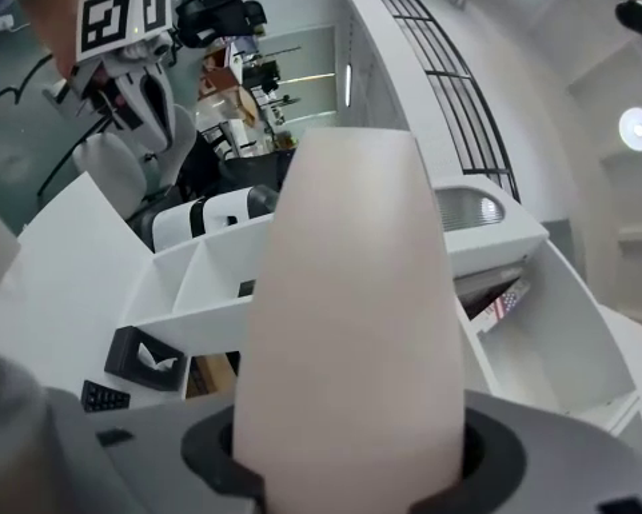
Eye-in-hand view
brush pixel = no brush in this image
